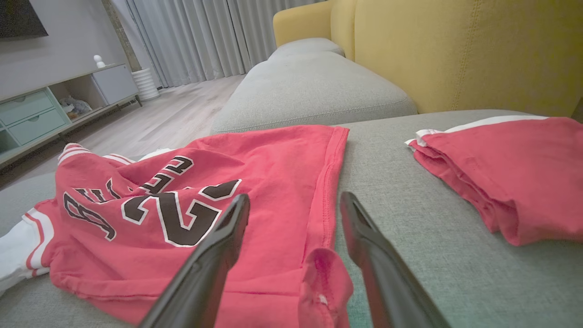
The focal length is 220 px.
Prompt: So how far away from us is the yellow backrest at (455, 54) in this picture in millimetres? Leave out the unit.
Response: 447

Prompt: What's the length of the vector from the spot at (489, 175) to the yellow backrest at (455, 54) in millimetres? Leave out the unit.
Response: 422

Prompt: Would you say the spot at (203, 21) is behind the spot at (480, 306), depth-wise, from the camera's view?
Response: yes

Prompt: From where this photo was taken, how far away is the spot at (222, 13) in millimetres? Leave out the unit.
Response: 3004

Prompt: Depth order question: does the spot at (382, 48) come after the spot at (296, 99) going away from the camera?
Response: yes

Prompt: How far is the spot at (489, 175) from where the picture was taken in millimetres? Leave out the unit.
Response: 168

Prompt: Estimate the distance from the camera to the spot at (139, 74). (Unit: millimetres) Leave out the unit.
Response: 2722

